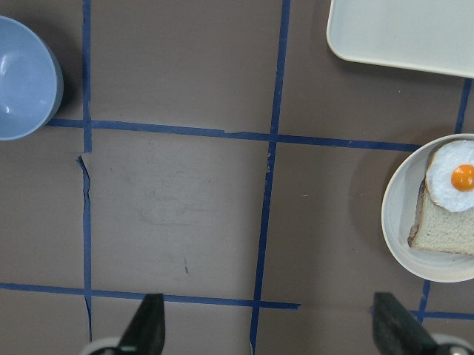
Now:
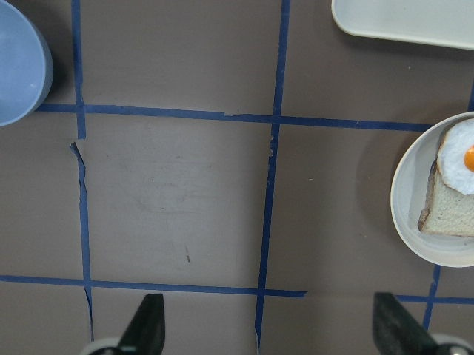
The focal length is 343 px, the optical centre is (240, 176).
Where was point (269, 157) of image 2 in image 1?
[266, 174]
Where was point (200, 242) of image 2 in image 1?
[198, 254]
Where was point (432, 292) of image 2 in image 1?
[422, 306]
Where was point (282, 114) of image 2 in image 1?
[279, 132]
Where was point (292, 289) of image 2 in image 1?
[287, 301]
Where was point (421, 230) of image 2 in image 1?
[411, 246]
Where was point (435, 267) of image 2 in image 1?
[424, 282]
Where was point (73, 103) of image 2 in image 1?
[81, 118]
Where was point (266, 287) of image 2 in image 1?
[262, 299]
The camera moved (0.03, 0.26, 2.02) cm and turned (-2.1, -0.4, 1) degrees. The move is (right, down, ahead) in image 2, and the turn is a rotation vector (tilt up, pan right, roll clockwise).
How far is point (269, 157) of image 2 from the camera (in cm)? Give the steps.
Same point in image 1: (266, 174)
Lens distortion: small
With the camera's turn undone = (266, 174) rotated by (2.1, 0.4, -1) degrees = (268, 161)
Parallax in y = 161 − 157 = 4 px, too small to triangulate
Depth by eye ≈ 43.7 cm
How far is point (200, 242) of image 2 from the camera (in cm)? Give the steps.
Same point in image 1: (198, 254)
Lens distortion: small
With the camera's turn undone = (198, 254) rotated by (2.1, 0.4, -1) degrees = (202, 242)
Parallax in x = 202 − 200 = 2 px, too small to triangulate
Depth by eye ≈ 46.4 cm
